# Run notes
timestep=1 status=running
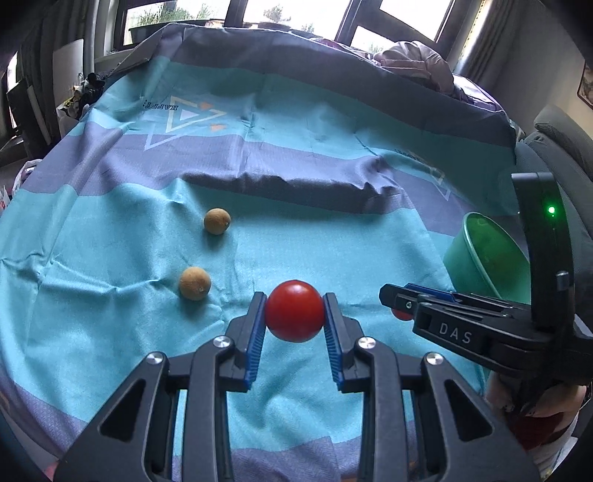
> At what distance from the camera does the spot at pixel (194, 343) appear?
Maybe 14.8 cm.
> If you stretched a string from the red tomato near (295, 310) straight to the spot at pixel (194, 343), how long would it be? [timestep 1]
That's roughly 10.0 cm.
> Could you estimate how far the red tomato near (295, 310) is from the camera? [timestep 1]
Maybe 10.2 cm.
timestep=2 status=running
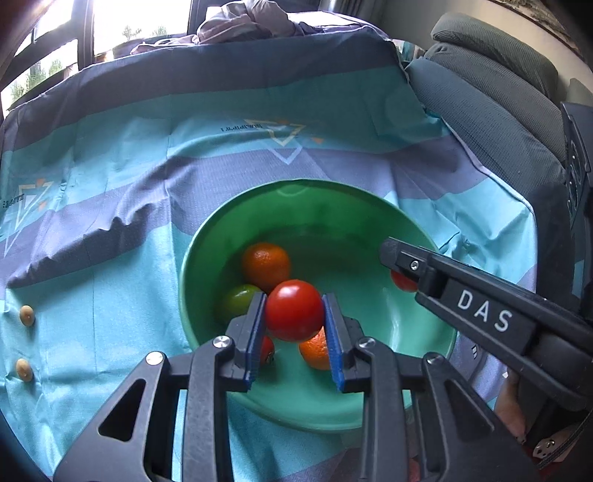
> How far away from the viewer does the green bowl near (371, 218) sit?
Its depth is about 22.2 cm.
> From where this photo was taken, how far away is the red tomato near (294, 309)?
Approximately 10.2 cm.
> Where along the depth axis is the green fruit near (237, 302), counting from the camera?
Somewhere near 17.5 cm.
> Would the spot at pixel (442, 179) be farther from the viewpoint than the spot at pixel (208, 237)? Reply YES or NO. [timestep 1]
YES.
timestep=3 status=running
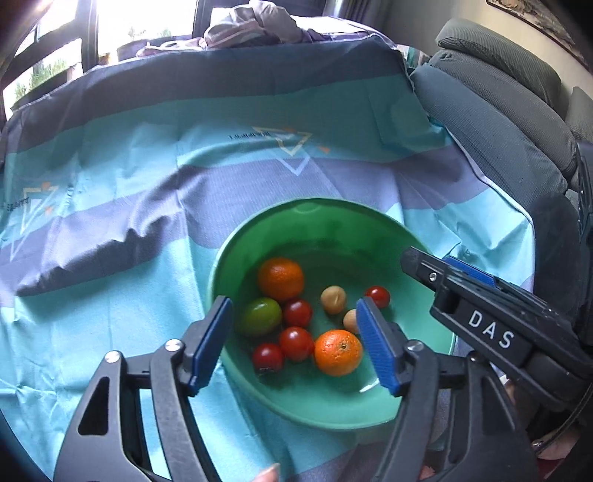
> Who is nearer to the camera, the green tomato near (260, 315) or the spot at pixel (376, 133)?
Closer: the green tomato near (260, 315)
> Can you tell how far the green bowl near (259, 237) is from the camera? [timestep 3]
21.3 cm.
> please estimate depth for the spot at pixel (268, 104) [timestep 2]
Roughly 47.1 cm from the viewpoint.
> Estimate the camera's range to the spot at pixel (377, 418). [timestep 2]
I'd say 4.2 cm.
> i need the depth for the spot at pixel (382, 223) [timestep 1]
Somewhere near 28.4 cm.
